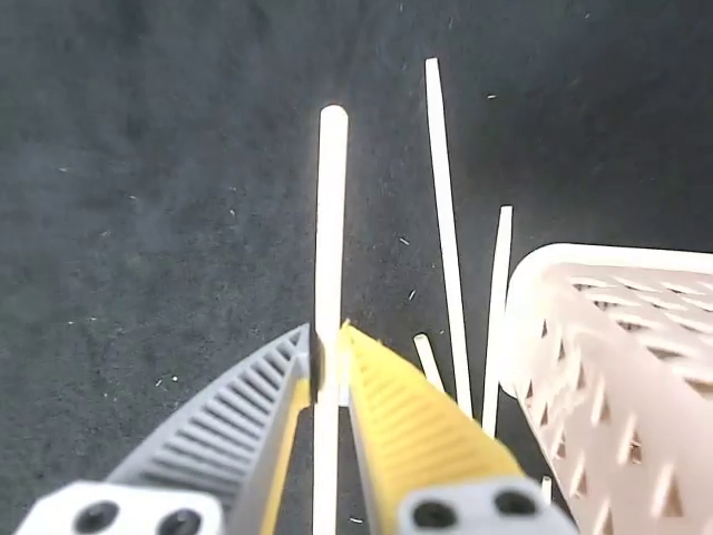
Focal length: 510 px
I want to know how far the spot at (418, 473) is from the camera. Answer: 85 mm
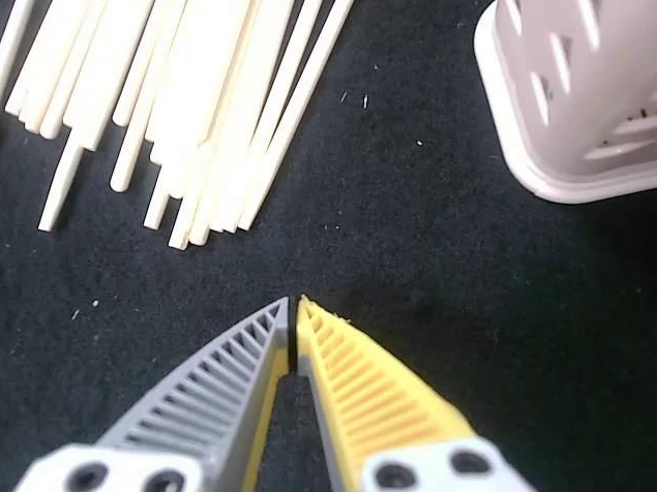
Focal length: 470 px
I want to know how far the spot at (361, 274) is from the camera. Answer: 147 mm
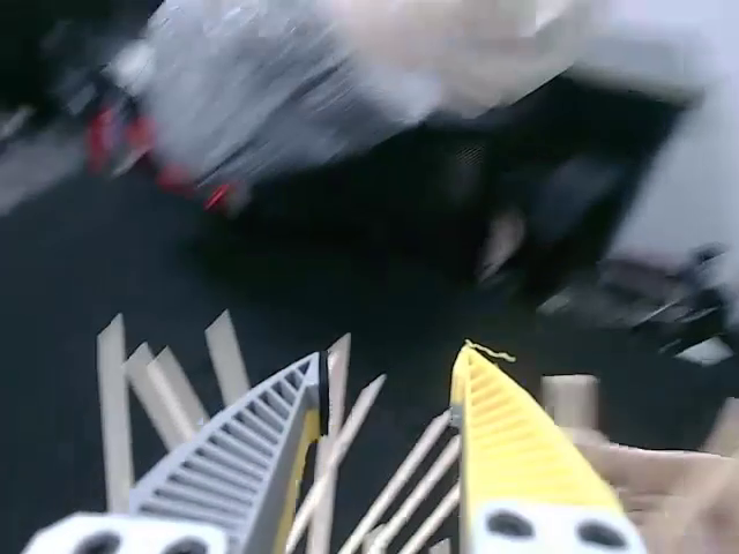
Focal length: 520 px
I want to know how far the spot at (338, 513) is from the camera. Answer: 312 mm
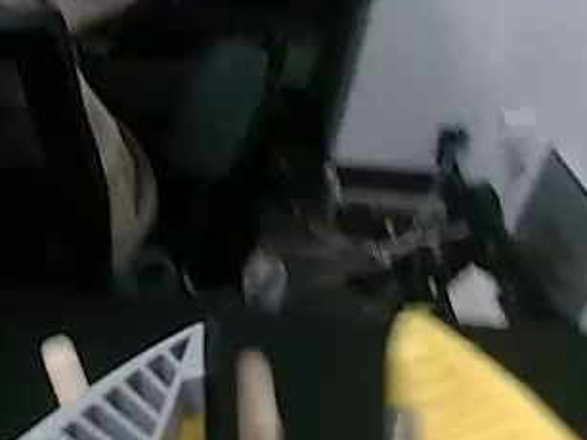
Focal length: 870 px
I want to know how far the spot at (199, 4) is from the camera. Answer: 1543 mm
